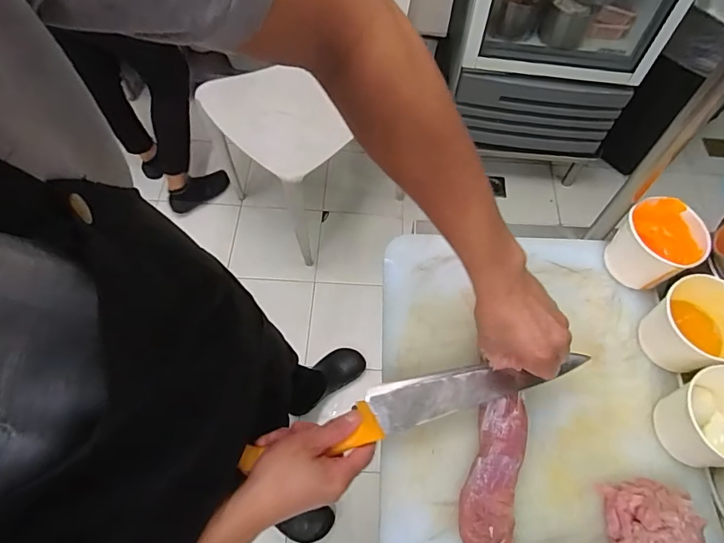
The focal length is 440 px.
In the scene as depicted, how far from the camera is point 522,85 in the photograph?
1.333 meters

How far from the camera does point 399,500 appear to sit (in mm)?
425

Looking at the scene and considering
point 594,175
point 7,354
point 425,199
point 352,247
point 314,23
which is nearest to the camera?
point 7,354

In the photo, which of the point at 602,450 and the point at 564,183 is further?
the point at 564,183

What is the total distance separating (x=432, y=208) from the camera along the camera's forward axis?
35.0cm

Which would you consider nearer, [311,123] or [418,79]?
[418,79]

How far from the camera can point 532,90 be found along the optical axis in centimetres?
133.8

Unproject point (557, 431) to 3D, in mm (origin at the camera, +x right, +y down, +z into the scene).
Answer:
(217, 177, 471)

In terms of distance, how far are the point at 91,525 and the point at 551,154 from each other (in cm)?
163.1

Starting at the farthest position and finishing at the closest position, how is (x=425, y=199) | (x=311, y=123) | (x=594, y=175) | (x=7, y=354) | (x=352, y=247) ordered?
(x=594, y=175) → (x=352, y=247) → (x=311, y=123) → (x=425, y=199) → (x=7, y=354)

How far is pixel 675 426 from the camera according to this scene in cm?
45.7

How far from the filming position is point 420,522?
0.417m

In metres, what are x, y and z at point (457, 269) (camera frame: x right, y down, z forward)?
(0.123, -0.002, 0.563)

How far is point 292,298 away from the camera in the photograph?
1459 mm

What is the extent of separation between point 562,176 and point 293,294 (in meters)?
1.115

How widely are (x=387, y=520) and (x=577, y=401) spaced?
25.0 centimetres

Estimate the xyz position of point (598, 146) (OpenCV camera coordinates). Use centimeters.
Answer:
(82.9, -43.8, 151.9)

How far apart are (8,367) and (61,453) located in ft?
0.192

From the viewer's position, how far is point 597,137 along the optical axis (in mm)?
1486

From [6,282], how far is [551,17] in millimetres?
1490

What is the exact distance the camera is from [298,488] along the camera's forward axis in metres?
0.368

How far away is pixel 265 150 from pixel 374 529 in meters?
1.020

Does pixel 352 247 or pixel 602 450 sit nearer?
pixel 602 450
